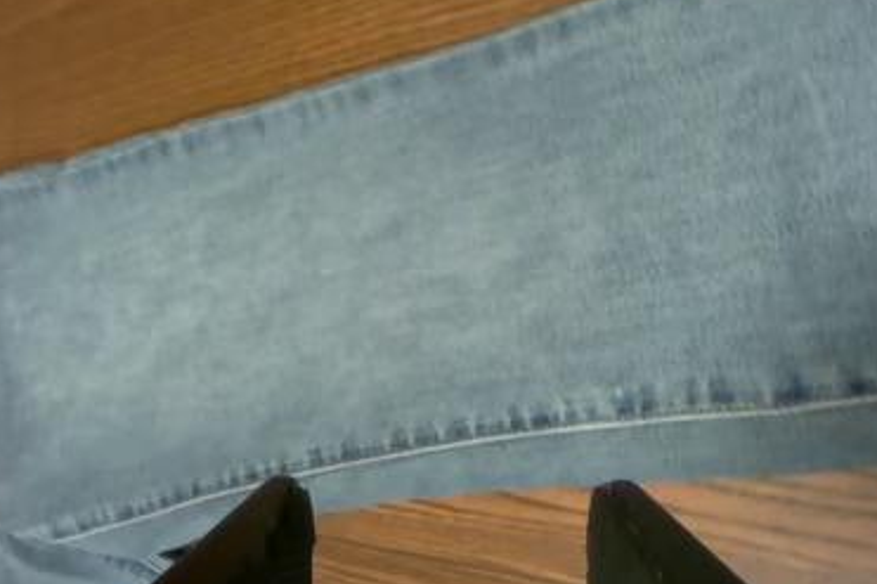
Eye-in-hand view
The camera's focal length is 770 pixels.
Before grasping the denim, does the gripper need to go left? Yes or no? no
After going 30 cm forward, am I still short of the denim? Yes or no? no
